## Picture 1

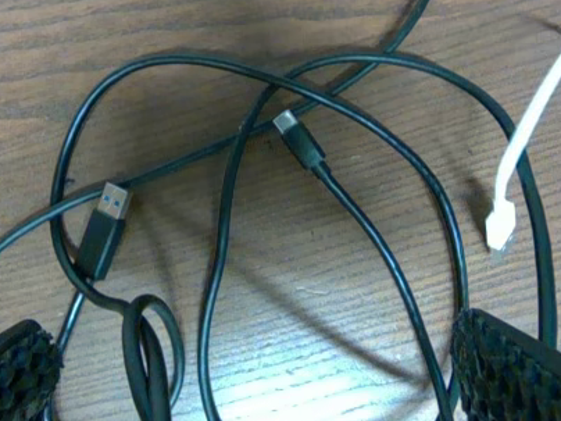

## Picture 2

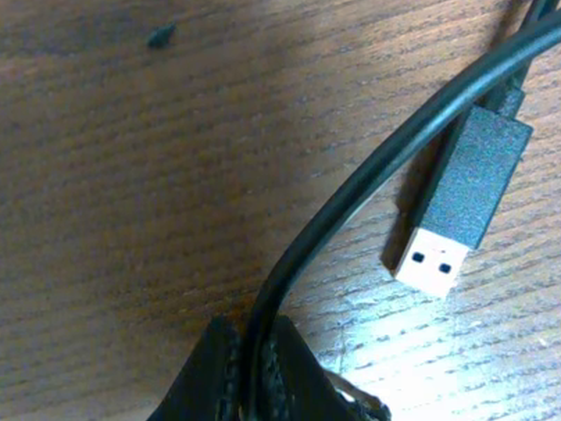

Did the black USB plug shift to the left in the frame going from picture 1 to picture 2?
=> no
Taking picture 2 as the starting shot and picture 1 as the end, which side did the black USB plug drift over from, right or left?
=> right
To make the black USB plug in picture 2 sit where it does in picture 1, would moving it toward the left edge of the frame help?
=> yes
